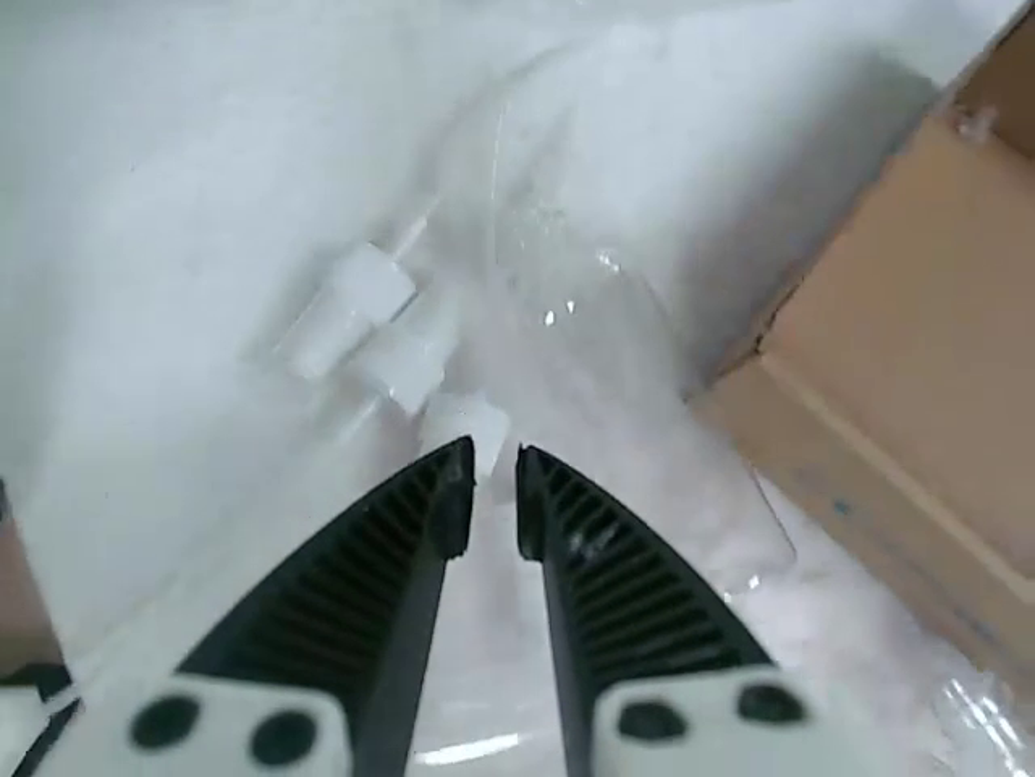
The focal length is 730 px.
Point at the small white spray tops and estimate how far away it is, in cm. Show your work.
Location: (348, 309)
Edge pixels: (286, 360), (396, 262)
Size in the image = sqrt((396 - 286)^2 + (360 - 262)^2) = 147 px
Real size ≈ 4.7 cm
Distance from the camera = focal length * real size / size in the image = 730 * 4.7 / 147 = 23.3 cm
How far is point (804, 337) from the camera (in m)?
0.240
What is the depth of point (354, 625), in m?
0.092
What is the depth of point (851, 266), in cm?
25.0
